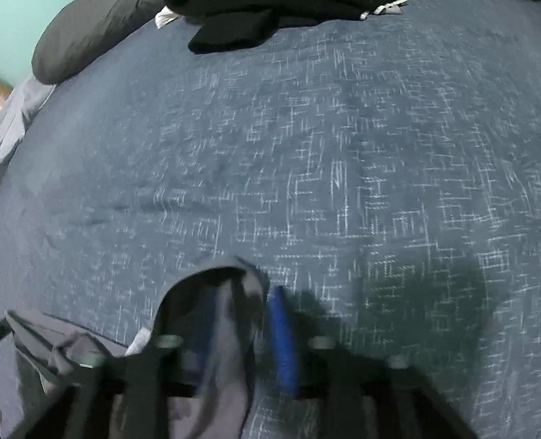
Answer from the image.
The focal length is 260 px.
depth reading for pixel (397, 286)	127 mm
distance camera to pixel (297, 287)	144 mm
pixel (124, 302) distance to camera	175 mm
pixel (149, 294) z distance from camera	171 mm
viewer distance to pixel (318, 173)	169 mm
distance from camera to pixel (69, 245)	228 mm
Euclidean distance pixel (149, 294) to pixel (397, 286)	168 mm
